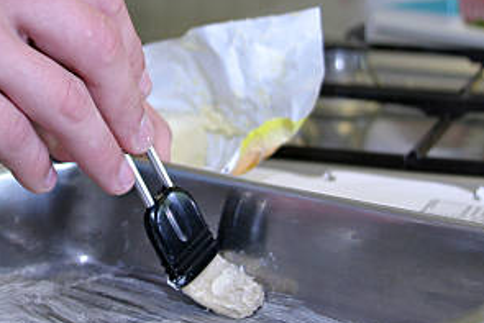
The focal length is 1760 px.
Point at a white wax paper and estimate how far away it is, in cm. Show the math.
Pixel: (237, 87)
Edge pixels: (171, 125), (320, 38)
Span in the image = sqrt((320 - 171)^2 + (125 - 38)^2) = 173 px
Actual span ≈ 8.2 cm
Depth = focal length * actual span / span in the image = 1760 * 8.2 / 173 = 83.4 cm
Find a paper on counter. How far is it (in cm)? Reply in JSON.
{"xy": [414, 197], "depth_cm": 78.0}
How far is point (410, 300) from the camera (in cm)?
63.6
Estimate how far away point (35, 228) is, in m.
0.72
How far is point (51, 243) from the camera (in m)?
0.73
